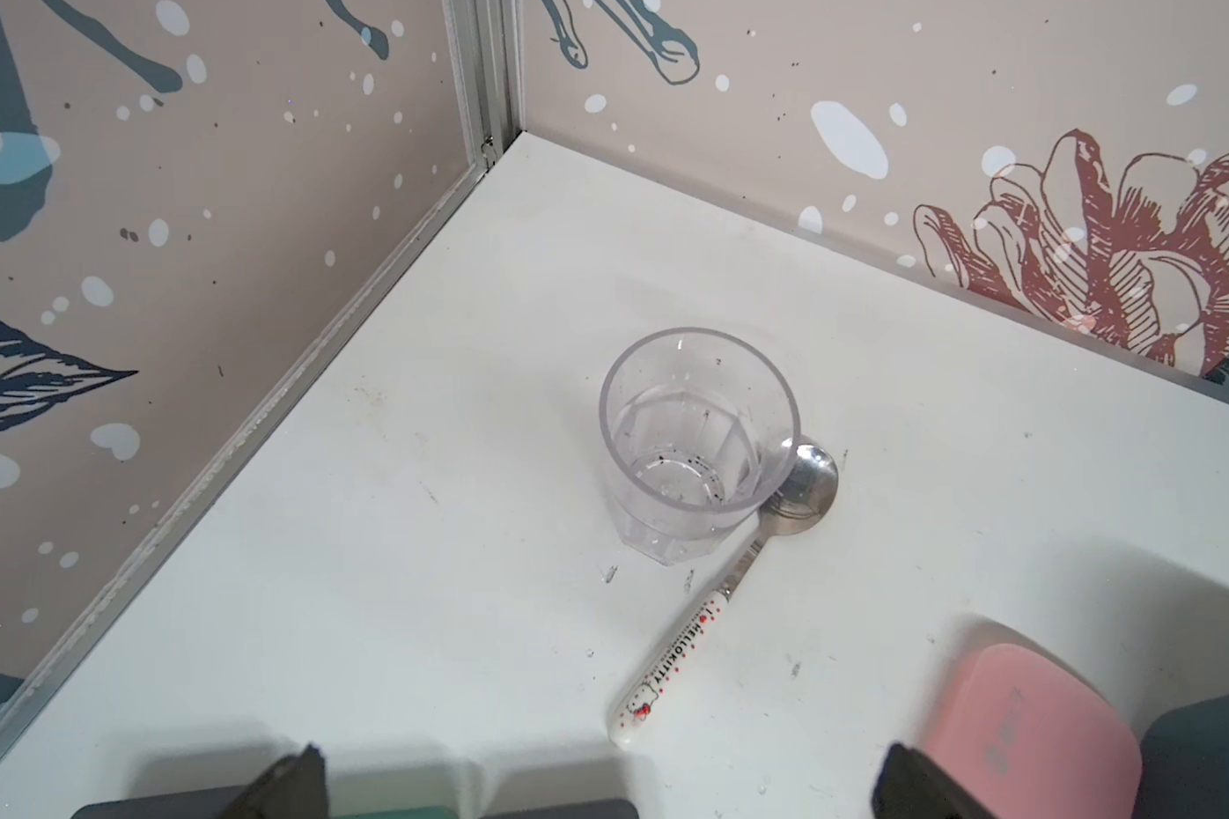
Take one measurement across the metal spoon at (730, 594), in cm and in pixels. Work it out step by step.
Actual size: about 16.9 cm
Edges: (624, 746), (828, 455)
Size in the image = sqrt((828 - 624)^2 + (746 - 455)^2) = 355 px
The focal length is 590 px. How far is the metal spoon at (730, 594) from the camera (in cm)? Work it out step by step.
Depth = focal length * actual size / size in the image = 590 * 16.9 / 355 = 28.1 cm
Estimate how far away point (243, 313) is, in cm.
35.3
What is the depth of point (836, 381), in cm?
36.7
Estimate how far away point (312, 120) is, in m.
0.35
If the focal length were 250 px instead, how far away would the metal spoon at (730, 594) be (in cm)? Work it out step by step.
Depth = focal length * actual size / size in the image = 250 * 16.9 / 355 = 11.9 cm
